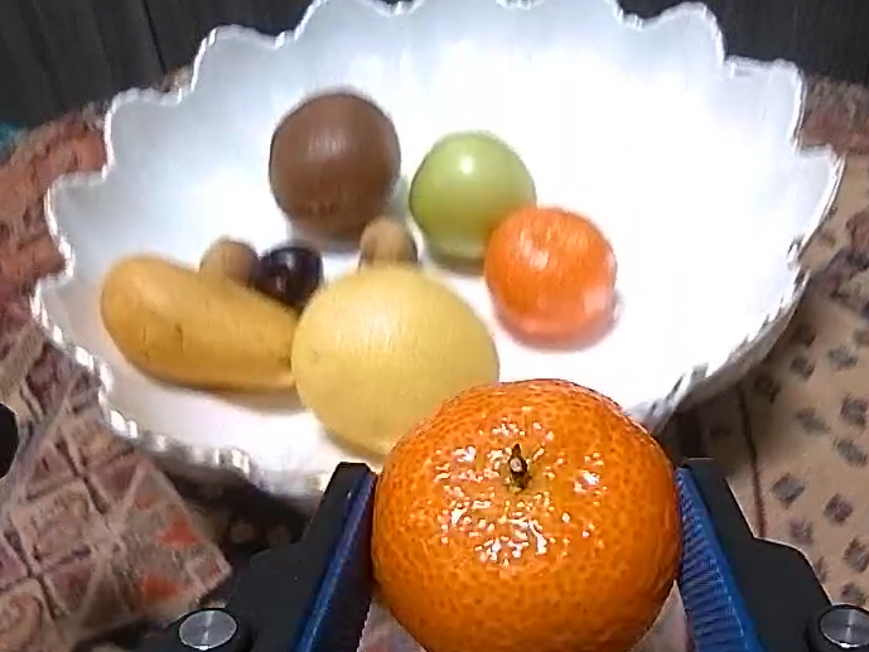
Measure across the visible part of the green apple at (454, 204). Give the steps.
True size ≈ 4.5 cm
Opposite edges: (425, 237), (508, 146)
Size in pixels = √((508 − 425)² + (237 − 146)²) = 123 px
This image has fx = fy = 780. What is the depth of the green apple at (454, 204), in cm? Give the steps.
Distance from the camera = focal length × true size / size in pixels = 780 × 4.5 / 123 = 28.5 cm
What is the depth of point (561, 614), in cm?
9.1
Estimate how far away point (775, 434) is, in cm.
24.1
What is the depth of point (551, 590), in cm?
9.1
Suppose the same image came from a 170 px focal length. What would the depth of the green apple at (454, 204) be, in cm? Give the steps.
Distance from the camera = focal length × true size / size in pixels = 170 × 4.5 / 123 = 6.2 cm
